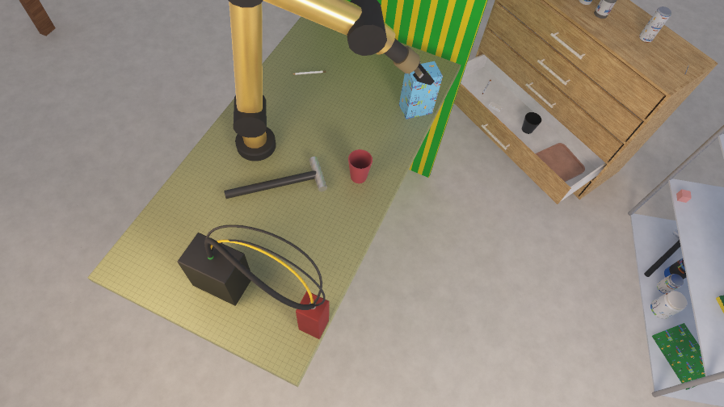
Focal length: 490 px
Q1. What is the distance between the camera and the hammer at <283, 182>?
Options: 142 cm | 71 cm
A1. 142 cm

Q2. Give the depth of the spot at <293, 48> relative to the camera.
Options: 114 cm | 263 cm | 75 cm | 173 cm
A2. 173 cm

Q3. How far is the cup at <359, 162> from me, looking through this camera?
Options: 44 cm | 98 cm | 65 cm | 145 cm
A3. 145 cm

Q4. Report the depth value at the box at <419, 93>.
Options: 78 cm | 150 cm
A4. 150 cm

